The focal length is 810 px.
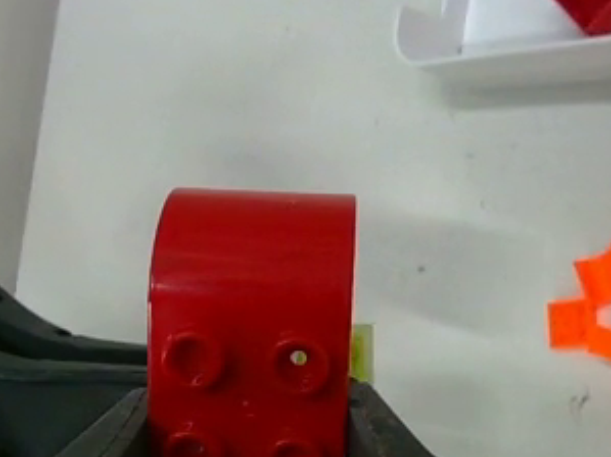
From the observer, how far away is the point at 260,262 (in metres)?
0.12

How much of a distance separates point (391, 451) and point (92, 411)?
0.490ft

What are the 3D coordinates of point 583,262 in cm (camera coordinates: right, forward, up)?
(9.1, 26.7, -1.1)

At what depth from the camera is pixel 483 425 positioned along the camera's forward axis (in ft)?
0.97

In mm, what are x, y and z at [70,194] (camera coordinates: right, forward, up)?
(-181, 623, 26)

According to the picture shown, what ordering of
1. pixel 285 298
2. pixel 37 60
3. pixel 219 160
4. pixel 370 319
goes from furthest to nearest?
pixel 37 60 → pixel 219 160 → pixel 370 319 → pixel 285 298

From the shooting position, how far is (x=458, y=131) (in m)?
0.33

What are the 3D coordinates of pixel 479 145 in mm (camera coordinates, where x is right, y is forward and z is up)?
(66, 316, 31)

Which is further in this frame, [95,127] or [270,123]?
[95,127]

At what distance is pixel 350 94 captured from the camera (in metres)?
0.38

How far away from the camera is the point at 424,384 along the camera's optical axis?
1.048 ft

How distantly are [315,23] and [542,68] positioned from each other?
16.1 centimetres

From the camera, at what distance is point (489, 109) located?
12.40 inches

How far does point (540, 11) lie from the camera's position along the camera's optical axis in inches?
11.83

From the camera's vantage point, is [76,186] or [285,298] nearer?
[285,298]

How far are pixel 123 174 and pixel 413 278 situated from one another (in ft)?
0.94

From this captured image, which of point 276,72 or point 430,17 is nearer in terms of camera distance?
point 430,17

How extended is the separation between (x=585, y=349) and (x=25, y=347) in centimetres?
18.8

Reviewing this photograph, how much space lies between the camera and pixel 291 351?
122mm

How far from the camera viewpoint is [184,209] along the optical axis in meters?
0.13

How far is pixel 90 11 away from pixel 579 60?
470mm

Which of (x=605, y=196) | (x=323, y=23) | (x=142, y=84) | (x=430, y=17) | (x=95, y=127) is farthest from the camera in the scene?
(x=95, y=127)

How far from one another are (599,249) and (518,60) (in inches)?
2.67
